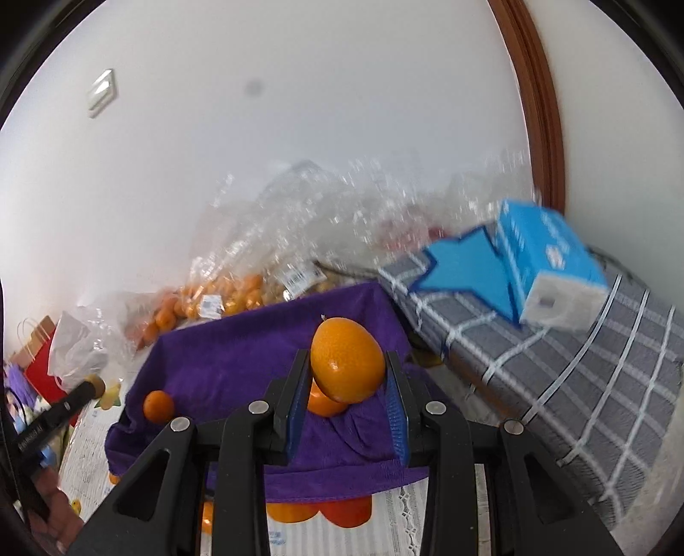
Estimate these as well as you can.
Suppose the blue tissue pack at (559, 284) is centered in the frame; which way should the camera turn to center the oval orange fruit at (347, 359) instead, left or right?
left
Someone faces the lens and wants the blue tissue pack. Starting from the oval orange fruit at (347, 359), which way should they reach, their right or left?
left
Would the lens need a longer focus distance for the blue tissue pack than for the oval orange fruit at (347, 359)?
yes
